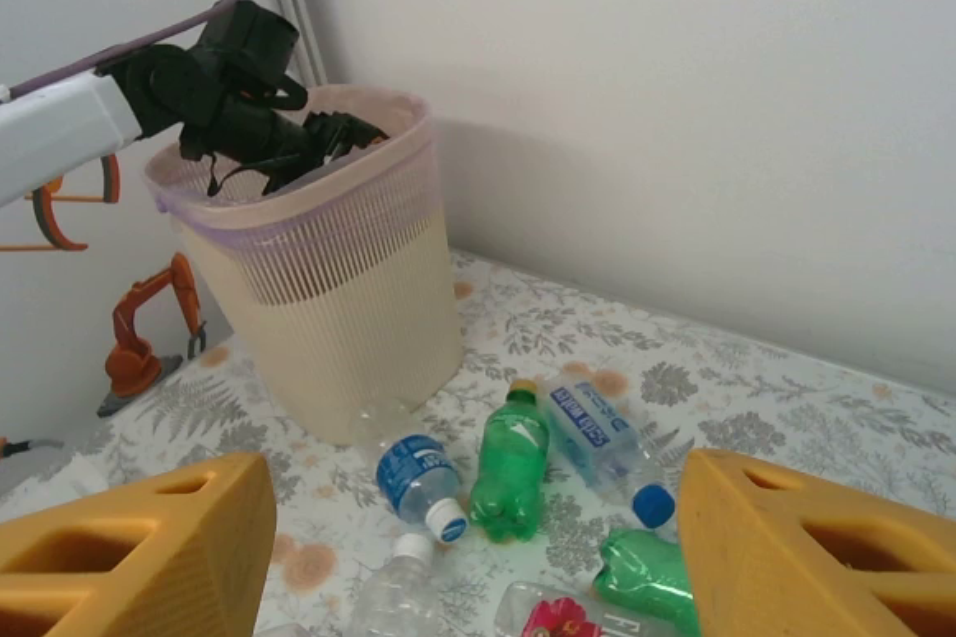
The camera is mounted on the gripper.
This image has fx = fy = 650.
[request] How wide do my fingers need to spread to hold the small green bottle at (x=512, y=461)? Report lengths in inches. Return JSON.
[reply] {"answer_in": 2.3}
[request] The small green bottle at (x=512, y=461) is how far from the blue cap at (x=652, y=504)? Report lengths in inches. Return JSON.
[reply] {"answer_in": 4.7}
